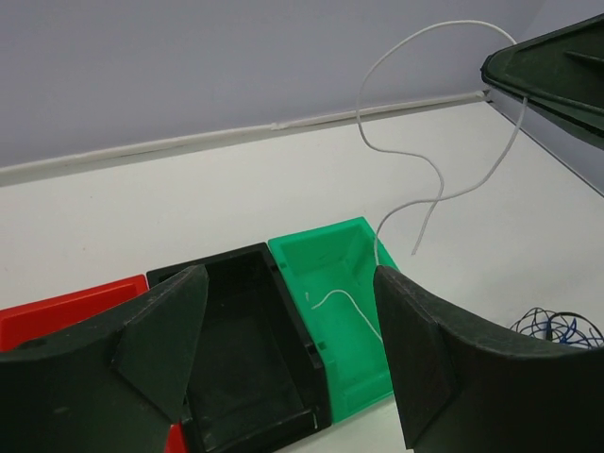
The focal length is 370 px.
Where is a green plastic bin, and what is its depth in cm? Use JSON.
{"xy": [324, 260], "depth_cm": 44.6}
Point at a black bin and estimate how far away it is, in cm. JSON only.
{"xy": [257, 392], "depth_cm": 36.1}
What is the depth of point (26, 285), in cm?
39.2
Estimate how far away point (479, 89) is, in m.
0.846
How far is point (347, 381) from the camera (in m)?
0.379
